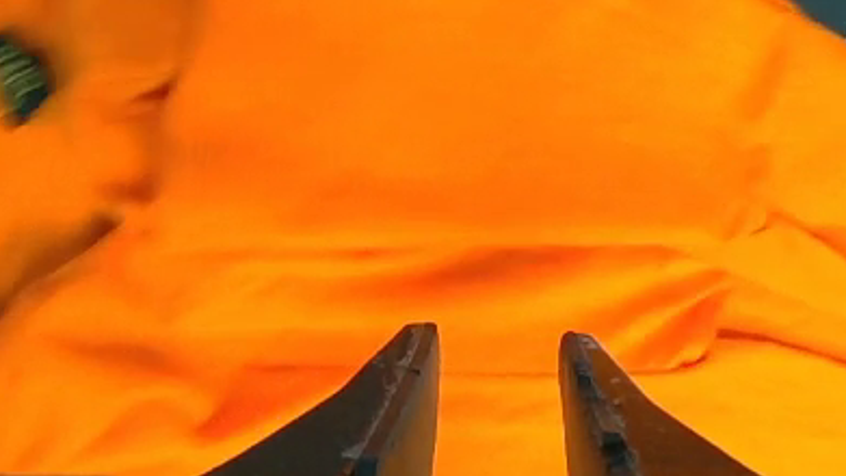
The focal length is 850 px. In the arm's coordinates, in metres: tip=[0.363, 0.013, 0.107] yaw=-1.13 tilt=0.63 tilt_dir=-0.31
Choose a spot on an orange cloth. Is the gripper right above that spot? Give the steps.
Orange cloth: pixel (399, 68)
Going straight down, the gripper lands at: (369, 202)
Offset right in the picture ≈ 0.009 m
Offset up in the picture ≈ 0.033 m
Picture right, in the arm's axes = (cos(yaw), sin(yaw)) = (cos(-1.13), sin(-1.13)) = (0.427, -0.904)
Picture up, in the arm's axes = (-sin(yaw), cos(yaw)) = (0.904, 0.427)
Move = offset right × picture right + offset up × picture up = 0.009 × (0.427, -0.904) + 0.033 × (0.904, 0.427) = (0.034, 0.006) m
Goal = tip + move = (0.363, 0.013) + (0.034, 0.006) = (0.397, 0.019) m
Length of the move = √(0.034² + 0.006²) = 0.035 m
Lined up (within 0.02 m)? 0.035 ≥ 0.02, so no
